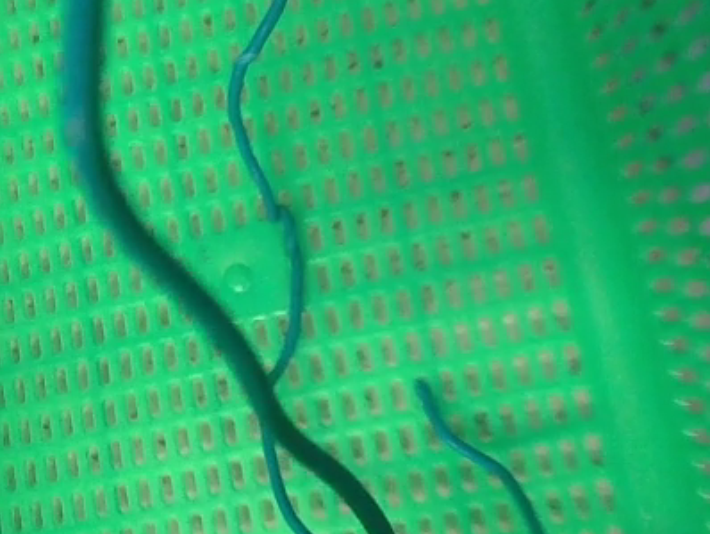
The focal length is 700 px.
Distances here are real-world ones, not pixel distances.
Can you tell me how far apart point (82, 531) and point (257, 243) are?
0.092m

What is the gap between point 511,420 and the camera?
17.5 cm

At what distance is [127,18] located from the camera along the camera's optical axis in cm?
21.3

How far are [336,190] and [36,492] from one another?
11.8 centimetres

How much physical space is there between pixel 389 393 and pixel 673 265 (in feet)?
0.251

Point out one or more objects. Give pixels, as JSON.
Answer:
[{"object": "finer strand", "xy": [500, 472]}, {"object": "thin wire", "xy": [166, 281]}]

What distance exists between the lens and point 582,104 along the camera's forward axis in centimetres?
18.3

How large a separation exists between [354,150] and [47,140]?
3.60 inches

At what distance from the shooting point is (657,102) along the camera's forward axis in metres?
0.161

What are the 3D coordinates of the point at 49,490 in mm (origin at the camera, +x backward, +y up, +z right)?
(-192, -62, -85)

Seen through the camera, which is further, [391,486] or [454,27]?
[454,27]

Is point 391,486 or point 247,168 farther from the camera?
point 247,168

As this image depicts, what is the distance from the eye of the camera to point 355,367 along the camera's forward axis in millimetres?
184

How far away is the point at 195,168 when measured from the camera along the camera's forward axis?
0.202 metres

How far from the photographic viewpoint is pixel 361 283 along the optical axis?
0.188 metres

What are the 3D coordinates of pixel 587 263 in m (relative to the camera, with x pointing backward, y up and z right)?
(-0.178, 0.001, 0.060)

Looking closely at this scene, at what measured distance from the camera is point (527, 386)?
0.575ft
